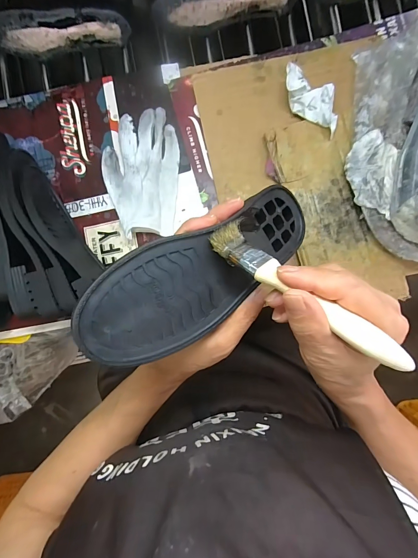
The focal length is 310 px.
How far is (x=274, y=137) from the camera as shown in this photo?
395mm

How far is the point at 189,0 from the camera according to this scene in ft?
1.35

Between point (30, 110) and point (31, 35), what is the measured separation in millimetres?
102

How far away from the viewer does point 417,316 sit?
3.989 ft

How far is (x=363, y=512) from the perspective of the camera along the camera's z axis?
0.19 m

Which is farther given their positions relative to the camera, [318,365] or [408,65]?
[408,65]

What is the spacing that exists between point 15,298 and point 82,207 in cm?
14.8

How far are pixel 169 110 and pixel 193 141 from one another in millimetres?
57

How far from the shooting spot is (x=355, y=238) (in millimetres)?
394

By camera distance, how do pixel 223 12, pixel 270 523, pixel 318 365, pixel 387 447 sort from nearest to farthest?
pixel 270 523
pixel 318 365
pixel 387 447
pixel 223 12

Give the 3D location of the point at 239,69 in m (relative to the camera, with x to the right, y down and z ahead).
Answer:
(0.040, -0.278, 0.407)

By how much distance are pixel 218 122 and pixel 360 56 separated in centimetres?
19.7

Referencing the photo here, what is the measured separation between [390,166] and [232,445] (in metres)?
0.38

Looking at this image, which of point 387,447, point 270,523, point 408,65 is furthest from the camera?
point 408,65

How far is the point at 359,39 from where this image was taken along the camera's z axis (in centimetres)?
41.9

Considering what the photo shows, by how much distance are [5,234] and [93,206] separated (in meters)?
0.11

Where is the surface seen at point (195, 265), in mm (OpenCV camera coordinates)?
(-10, -10, 233)

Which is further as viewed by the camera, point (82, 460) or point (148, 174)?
point (148, 174)

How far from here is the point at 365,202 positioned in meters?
0.38

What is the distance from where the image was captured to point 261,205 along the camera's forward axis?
0.846ft

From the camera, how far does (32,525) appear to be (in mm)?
256

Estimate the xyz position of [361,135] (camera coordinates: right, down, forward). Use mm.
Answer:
(191, -179, 384)
